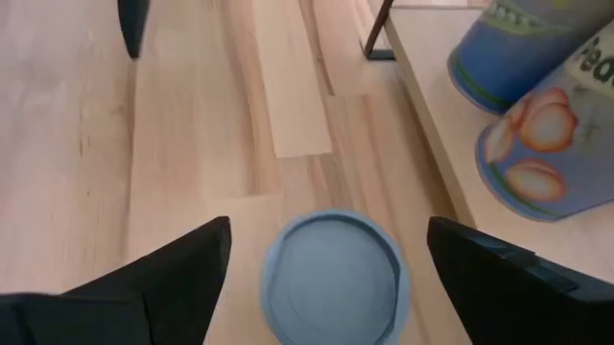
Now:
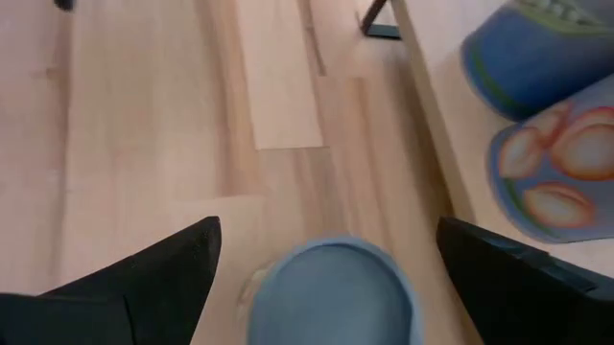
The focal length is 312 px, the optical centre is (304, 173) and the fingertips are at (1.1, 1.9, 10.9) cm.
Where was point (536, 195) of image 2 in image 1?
[516, 173]
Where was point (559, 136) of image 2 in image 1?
[525, 118]
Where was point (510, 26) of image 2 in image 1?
[482, 36]
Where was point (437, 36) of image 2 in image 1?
[425, 52]
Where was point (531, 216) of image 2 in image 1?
[517, 193]
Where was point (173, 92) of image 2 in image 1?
[209, 117]
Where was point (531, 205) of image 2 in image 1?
[514, 184]
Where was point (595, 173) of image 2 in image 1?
[555, 145]
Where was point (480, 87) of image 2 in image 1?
[467, 91]
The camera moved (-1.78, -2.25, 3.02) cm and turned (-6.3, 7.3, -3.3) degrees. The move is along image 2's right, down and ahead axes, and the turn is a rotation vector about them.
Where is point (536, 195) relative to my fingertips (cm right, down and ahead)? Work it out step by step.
Same point in image 1: (516, 173)
Lens distortion: small
Corrected for the turn = (516, 173) rotated by (6.3, -7.3, 3.3) degrees = (464, 150)
Shift in x = 464 - 536 = -72 px
Pixels from centre = 464 - 304 = 160 px
Depth = (focal length * move right - pixels from centre * move ahead) / shift = (312 * (-1.78) - 160 * 3.02) / (-72) = (-555.36 - 483.2) / (-72) = -1038.56 / (-72) = 14.4 cm
Right of the camera ~ 10.9 cm
Down from the camera ~ 1.0 cm
From the fingertips = (right, down, depth) - fingertips = (10.9, 1.0, 14.4) - (1.1, 1.9, 10.9) = (9.8, -0.9, 3.5) cm
Would the fingertips close on that exact spot? no
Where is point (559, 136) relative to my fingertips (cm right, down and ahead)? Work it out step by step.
Same point in image 1: (525, 118)
Lens distortion: small
Corrected for the turn = (525, 118) rotated by (6.3, -7.3, 3.3) degrees = (478, 99)
Shift in x = 478 - 559 = -81 px
Pixels from centre = 478 - 304 = 174 px
Depth = (focal length * move right - pixels from centre * move ahead) / shift = (312 * (-1.78) - 174 * 3.02) / (-81) = (-555.36 - 525.48) / (-81) = -1080.84 / (-81) = 13.3 cm
Right of the camera = (x - centre x) * depth / focal length = (559 - 304) * 13.3 / 312 = 10.9 cm
Down from the camera = (y - centre y) * depth / focal length = (136 - 173) * 13.3 / 312 = -1.6 cm
From the fingertips = (right, down, depth) - fingertips = (10.9, -1.6, 13.3) - (1.1, 1.9, 10.9) = (9.8, -3.5, 2.4) cm
Would the fingertips close on that exact spot? no
